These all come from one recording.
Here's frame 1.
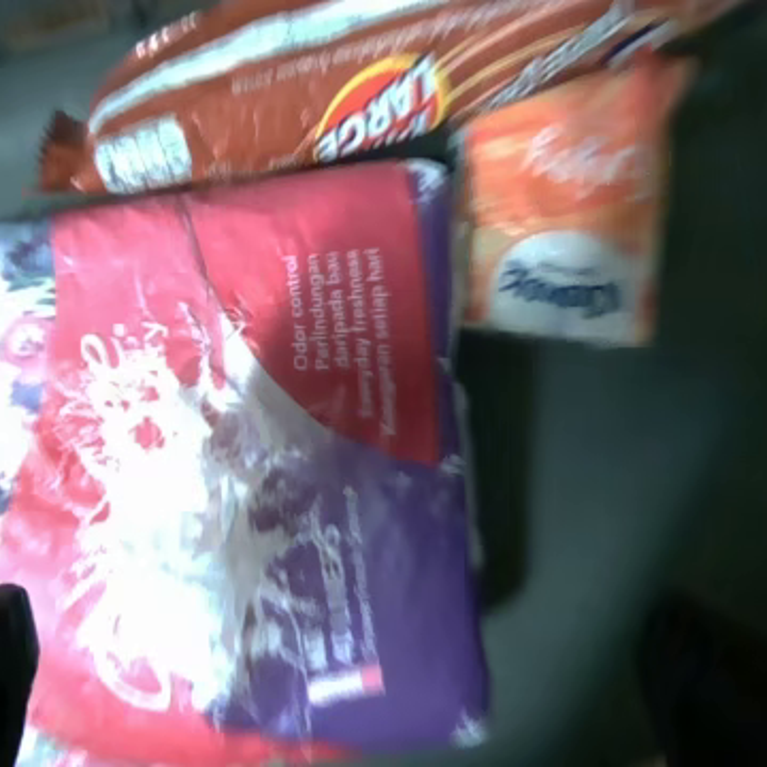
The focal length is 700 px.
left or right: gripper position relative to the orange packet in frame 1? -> left
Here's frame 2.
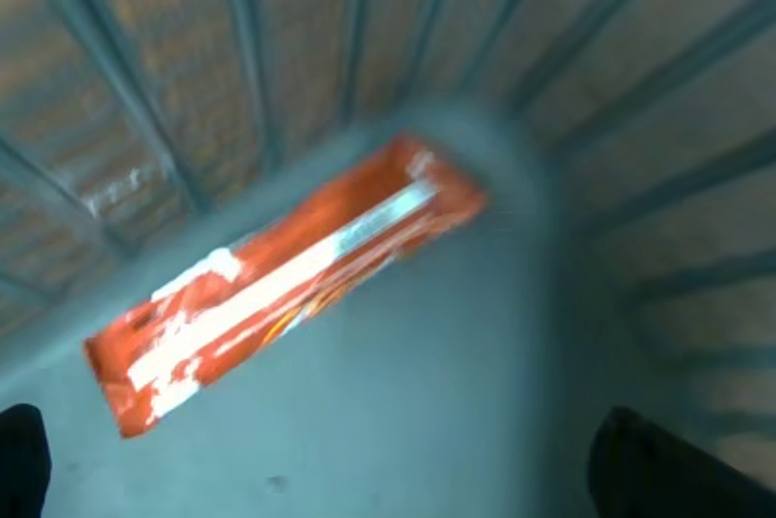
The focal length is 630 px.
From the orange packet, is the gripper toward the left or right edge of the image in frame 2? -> right
